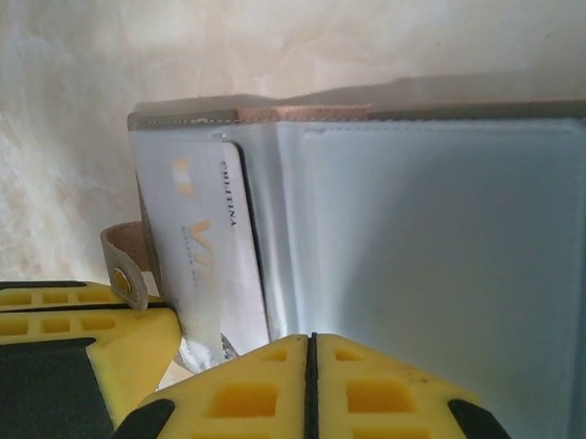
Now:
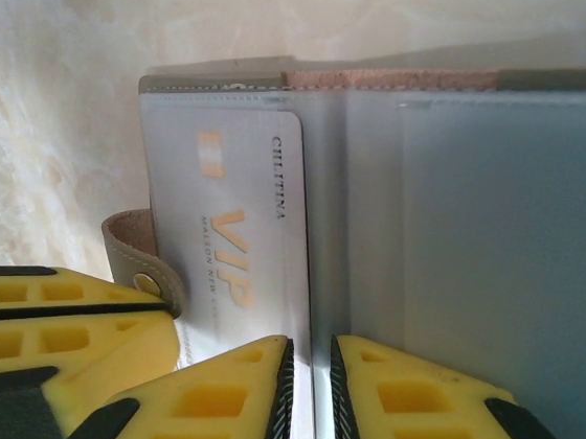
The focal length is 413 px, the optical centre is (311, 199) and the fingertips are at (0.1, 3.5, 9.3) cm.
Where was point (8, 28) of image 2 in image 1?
[20, 70]
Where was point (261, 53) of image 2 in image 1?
[216, 88]
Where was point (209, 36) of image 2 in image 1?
[179, 75]
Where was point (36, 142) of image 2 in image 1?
[44, 166]
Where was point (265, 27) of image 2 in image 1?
[217, 68]
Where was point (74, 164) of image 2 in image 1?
[77, 184]
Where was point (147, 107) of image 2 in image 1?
[134, 141]
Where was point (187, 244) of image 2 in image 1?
[174, 249]
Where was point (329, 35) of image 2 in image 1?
[261, 74]
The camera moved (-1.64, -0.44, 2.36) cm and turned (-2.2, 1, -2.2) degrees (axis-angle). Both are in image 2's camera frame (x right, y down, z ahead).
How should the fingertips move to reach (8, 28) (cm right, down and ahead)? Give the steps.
Same point in image 1: (20, 70)
Lens distortion: small
With the camera's turn undone = (20, 70) rotated by (2.2, -1, 2.2) degrees = (11, 39)
Parallax in y = 39 − 28 = 11 px
Pixels from centre = 39 − 199 = -160 px
Depth = (focal length × move down − pixels from centre × move ahead) ÷ parallax = (413 × (-0.44) − (-160) × 2.36) ÷ 11 = (-181.72 − (-377.6)) ÷ 11 = 195.88 ÷ 11 = 17.8 cm
Right of the camera ≈ -13.2 cm
Down from the camera ≈ -7.5 cm
Offset = (right, down, depth) − fingertips = (-13.2, -7.5, 17.8) − (0.1, 3.5, 9.3) = (-13.3, -11.0, 8.5) cm
Between the fingers? no
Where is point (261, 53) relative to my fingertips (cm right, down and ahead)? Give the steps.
Same point in image 1: (216, 88)
Lens distortion: small
With the camera's turn undone = (216, 88) rotated by (2.2, -1, 2.2) degrees = (212, 67)
Parallax in x = 212 − 261 = -49 px
Pixels from centre = 212 − 311 = -99 px
Depth = (focal length × move right − pixels from centre × move ahead) ÷ parallax = (413 × (-1.64) − (-99) × 2.36) ÷ (-49) = (-677.32 − (-233.64)) ÷ (-49) = -443.68 ÷ (-49) = 9.1 cm
Right of the camera = (x − centre x) × depth ÷ focal length = (261 − 311) × 9.1 ÷ 413 = -1.1 cm
Down from the camera = (y − centre y) × depth ÷ focal length = (53 − 199) × 9.1 ÷ 413 = -3.2 cm
Offset = (right, down, depth) − fingertips = (-1.1, -3.2, 9.1) − (0.1, 3.5, 9.3) = (-1.2, -6.7, -0.2) cm
Between the fingers? no
